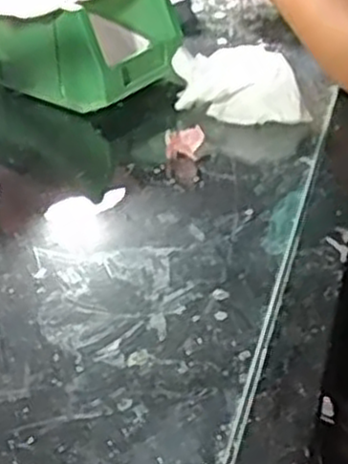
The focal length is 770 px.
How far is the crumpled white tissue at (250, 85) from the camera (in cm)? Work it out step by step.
Edge pixels: (174, 104), (303, 101)
True size ≈ 10.0 cm
Size in the image = √((303 − 174)² + (104 − 101)²) = 129 px
Depth = focal length × true size ÷ size in the image = 770 × 10.0 ÷ 129 = 59.7 cm
